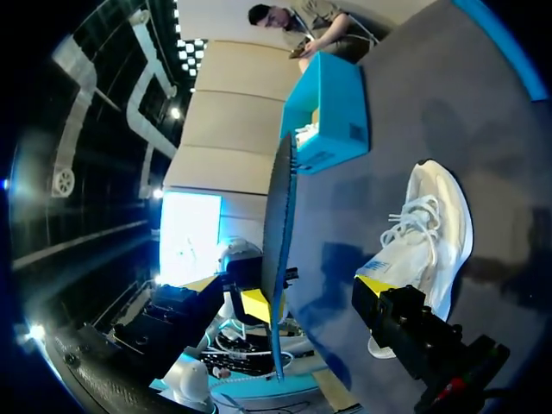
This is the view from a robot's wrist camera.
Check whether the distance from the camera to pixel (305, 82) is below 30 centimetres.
nope
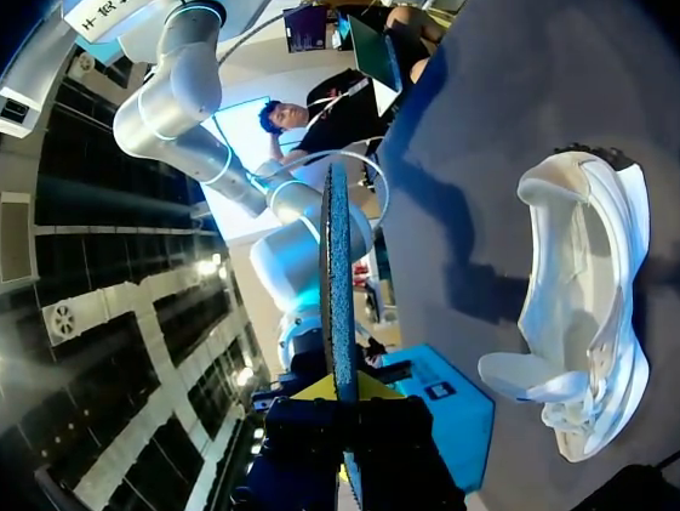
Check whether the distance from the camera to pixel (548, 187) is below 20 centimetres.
yep
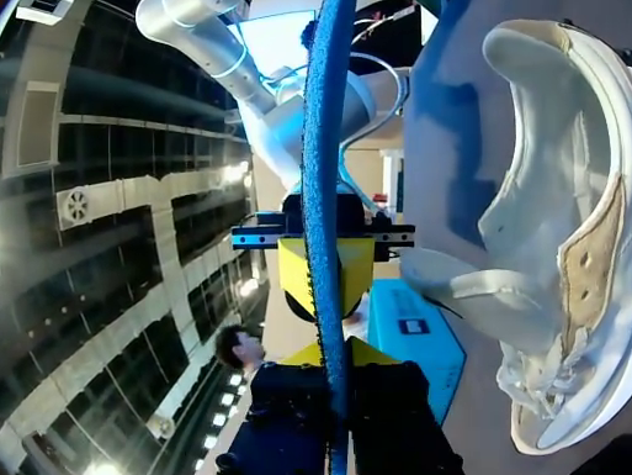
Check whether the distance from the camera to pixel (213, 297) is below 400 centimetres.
nope
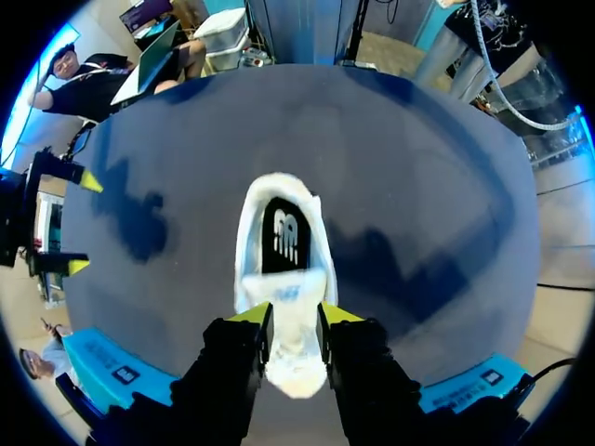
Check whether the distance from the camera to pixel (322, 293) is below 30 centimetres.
yep
